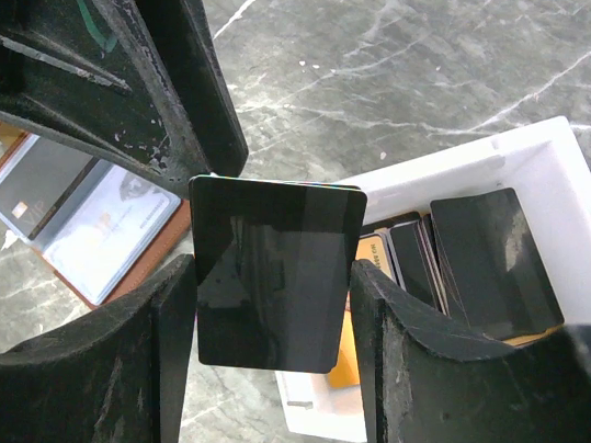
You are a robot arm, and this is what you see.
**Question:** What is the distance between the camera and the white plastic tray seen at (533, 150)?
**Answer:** 213 millimeters

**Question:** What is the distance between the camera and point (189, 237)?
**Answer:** 306 millimeters

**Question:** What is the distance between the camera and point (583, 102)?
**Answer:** 285 millimeters

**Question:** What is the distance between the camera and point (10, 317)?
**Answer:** 314 millimeters

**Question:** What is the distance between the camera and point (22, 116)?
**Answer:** 132 millimeters

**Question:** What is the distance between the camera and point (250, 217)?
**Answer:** 135 millimeters

